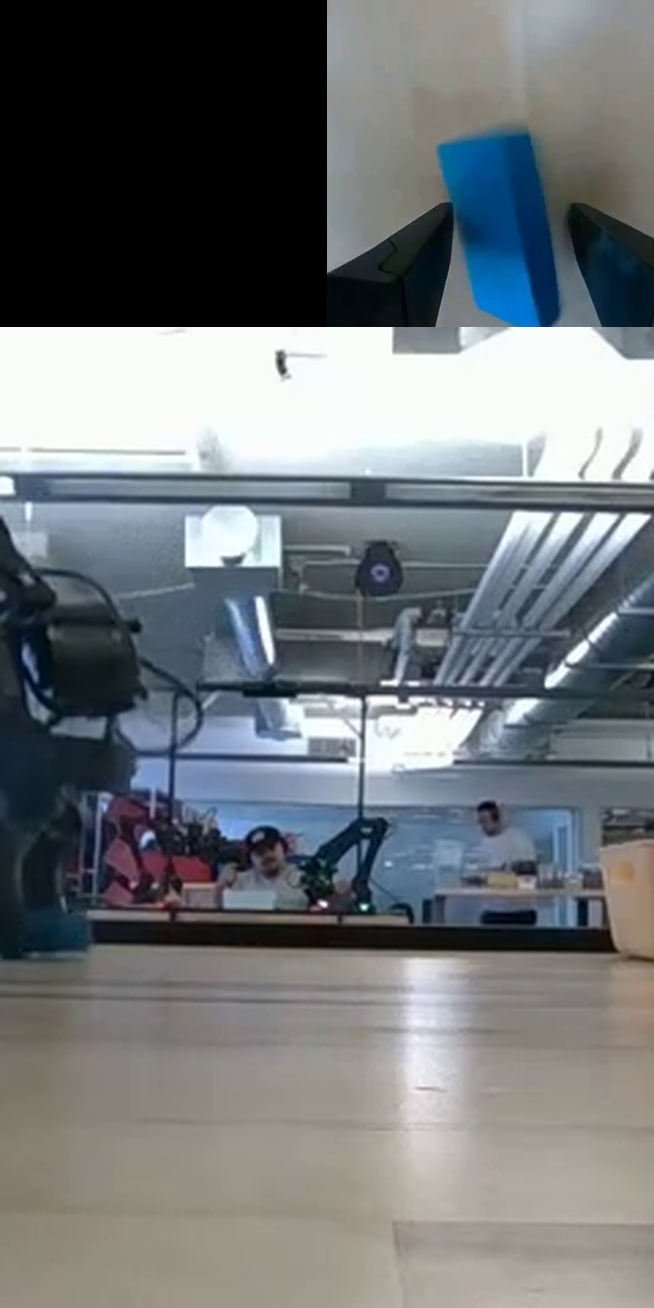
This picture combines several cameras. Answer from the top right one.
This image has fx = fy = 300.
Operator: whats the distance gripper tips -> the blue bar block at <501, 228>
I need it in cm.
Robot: Around 1.8 cm, I'd say.
